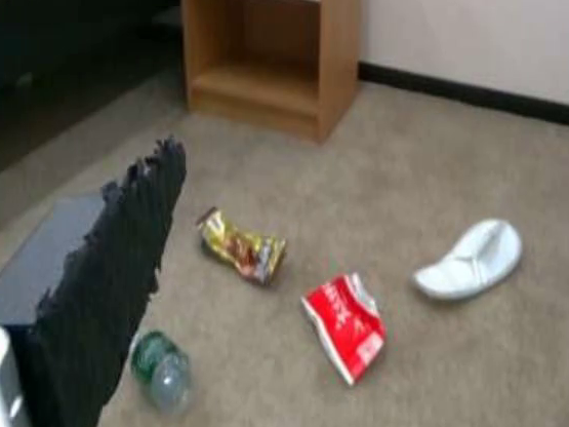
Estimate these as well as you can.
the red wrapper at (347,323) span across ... 9.6 centimeters
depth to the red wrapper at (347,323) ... 78.9 centimeters
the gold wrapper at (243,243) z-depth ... 92.2 centimeters
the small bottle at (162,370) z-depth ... 66.0 centimeters
